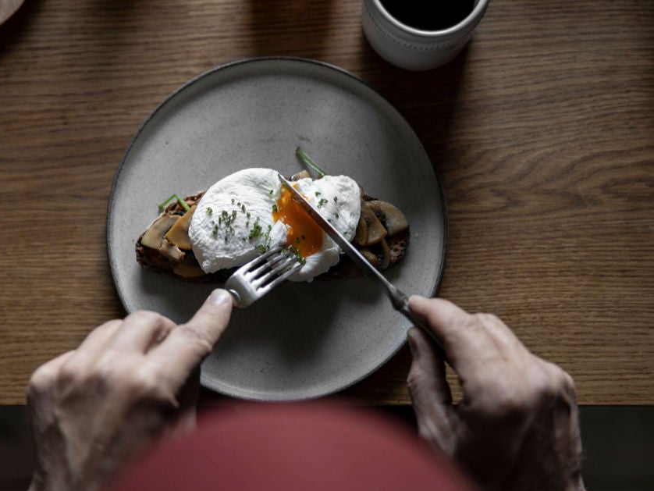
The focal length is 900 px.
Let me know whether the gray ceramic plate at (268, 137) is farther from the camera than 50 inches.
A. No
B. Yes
A
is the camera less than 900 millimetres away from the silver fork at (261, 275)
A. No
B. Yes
B
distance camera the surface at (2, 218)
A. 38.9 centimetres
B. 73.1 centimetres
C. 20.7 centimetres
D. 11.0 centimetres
B
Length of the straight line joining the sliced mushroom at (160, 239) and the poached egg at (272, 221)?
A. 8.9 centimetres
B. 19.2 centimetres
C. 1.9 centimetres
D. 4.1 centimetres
A
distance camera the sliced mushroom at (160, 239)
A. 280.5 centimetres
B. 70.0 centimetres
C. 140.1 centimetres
B
